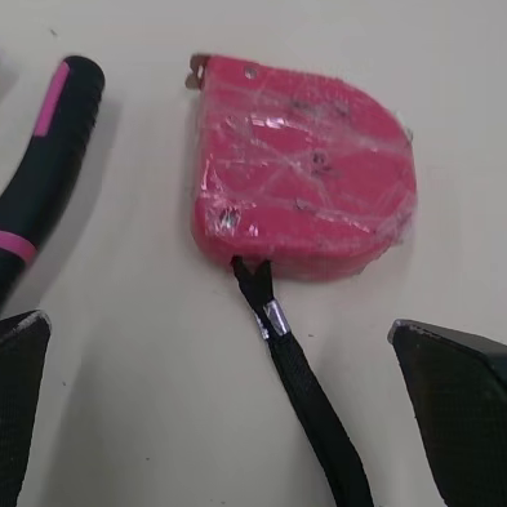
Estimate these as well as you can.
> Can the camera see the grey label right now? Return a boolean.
false
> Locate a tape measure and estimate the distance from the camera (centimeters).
(308, 177), 12.7 cm
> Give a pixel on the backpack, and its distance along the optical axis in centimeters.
no backpack in this image
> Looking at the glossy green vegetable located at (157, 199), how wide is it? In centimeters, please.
glossy green vegetable not found
